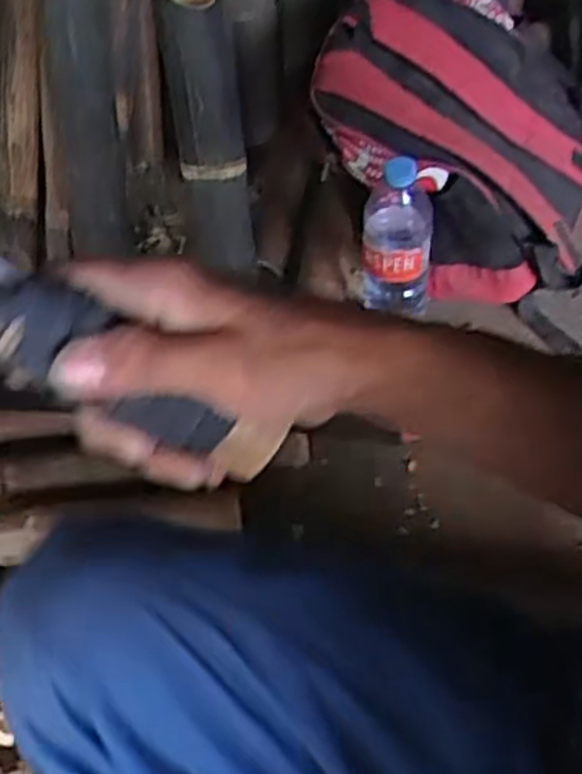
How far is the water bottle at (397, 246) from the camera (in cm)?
94.7
